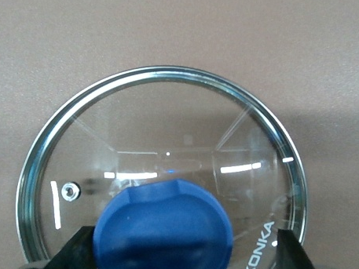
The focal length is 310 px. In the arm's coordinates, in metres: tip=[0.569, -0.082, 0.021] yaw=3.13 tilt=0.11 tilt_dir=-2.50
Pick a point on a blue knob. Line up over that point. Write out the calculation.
Blue knob: pixel (162, 242)
Spot straight below the gripper: (187, 247)
Gap right in the image: about -0.011 m
Gap up in the image: about 0.015 m
Image right, in the arm's axes = (cos(yaw), sin(yaw)) = (cos(3.13), sin(3.13)) = (-1.000, 0.012)
Image up, in the arm's axes = (-sin(yaw), cos(yaw)) = (-0.012, -1.000)
Move = gap right * image right + gap up * image up = -0.011 * (-1.000, 0.012) + 0.015 * (-0.012, -1.000) = (0.011, -0.015) m
New position = tip + move = (0.569, -0.082) + (0.011, -0.015) = (0.580, -0.097) m
Distance to move = sqrt(0.011^2 + (-0.015)^2) = 0.019 m
Lined up already (within 0.02 m)? 0.019 < 0.02, so yes
